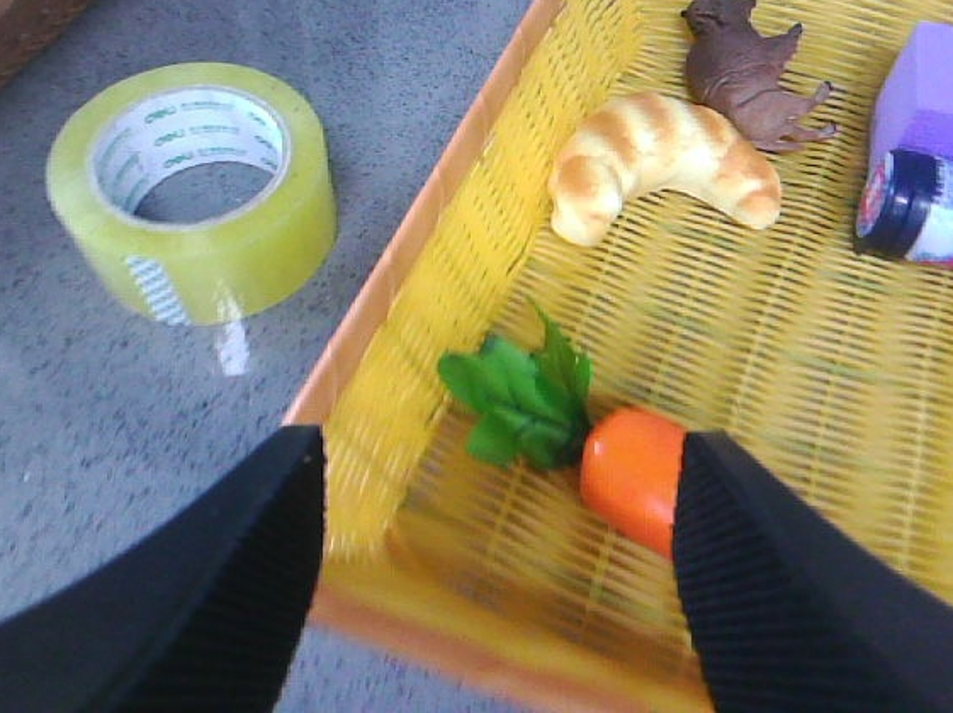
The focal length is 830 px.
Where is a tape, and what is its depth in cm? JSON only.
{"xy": [170, 119], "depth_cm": 37.8}
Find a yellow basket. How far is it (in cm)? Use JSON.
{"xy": [884, 382], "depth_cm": 34.9}
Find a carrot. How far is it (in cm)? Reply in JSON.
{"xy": [529, 398], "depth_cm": 30.4}
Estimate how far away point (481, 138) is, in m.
0.329
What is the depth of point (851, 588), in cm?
7.7
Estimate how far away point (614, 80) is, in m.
0.426
